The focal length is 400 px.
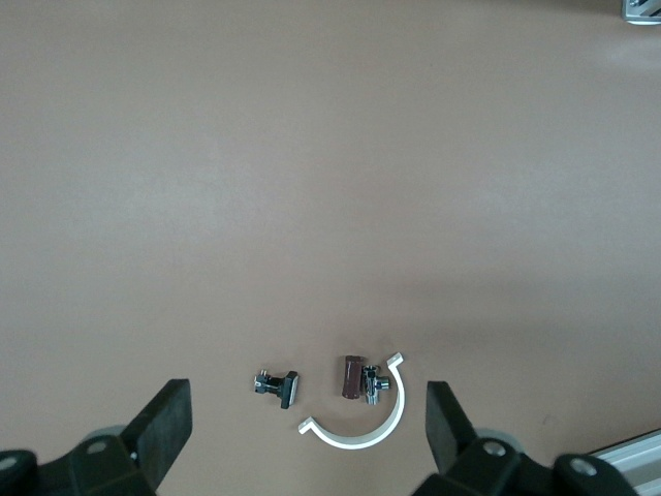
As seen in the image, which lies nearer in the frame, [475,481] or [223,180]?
[475,481]

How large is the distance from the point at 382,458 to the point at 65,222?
62.8 cm

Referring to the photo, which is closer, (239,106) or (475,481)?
(475,481)

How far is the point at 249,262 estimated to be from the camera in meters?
0.630

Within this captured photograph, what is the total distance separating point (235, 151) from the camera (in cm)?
62.2

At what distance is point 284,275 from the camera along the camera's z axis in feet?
2.077

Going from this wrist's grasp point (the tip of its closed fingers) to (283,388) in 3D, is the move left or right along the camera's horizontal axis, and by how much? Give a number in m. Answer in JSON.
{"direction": "left", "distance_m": 0.067}

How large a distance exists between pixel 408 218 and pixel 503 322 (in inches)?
9.04

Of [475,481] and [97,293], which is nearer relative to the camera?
[475,481]

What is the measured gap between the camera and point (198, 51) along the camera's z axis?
2.011ft

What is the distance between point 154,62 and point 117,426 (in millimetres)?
574

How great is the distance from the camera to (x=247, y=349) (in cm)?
63.6

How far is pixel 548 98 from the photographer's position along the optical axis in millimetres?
632

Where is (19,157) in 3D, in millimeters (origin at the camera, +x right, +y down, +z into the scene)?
(-485, -146, 612)

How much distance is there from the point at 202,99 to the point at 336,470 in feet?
2.059

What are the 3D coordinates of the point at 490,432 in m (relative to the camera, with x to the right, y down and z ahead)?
(0.256, 0.295, 0.650)

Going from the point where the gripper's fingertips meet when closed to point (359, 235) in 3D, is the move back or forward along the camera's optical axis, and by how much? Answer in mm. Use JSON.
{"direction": "forward", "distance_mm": 469}

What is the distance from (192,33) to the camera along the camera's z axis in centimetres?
61.1

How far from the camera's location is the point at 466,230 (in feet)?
2.093

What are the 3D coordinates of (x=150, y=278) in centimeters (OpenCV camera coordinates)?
(-28.8, 4.1, 62.7)

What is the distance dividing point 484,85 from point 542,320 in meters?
0.389

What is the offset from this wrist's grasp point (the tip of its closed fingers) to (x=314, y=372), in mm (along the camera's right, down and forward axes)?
(-21, 130, 477)

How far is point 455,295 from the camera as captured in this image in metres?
0.642

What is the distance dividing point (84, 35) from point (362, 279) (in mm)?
568

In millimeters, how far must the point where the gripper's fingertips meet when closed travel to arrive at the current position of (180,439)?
50
